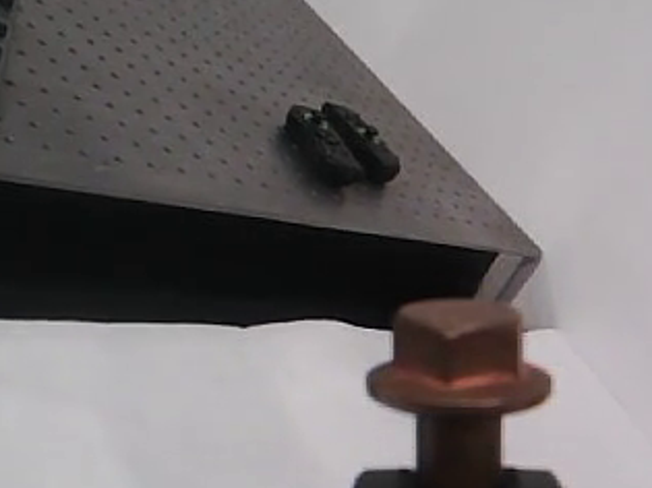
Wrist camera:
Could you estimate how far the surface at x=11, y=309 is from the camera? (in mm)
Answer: Seen from the camera, the surface at x=11, y=309 lies at a depth of 643mm.
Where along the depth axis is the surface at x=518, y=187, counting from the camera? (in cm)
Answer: The depth of the surface at x=518, y=187 is 104.1cm.
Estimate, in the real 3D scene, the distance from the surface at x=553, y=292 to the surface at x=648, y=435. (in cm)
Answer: The direct distance between the surface at x=553, y=292 and the surface at x=648, y=435 works out to 17.4cm.
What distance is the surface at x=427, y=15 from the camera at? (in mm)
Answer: The surface at x=427, y=15 appears at a camera distance of 1149mm.
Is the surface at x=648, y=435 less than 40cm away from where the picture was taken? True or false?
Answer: False.
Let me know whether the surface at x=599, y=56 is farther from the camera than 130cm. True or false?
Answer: False.
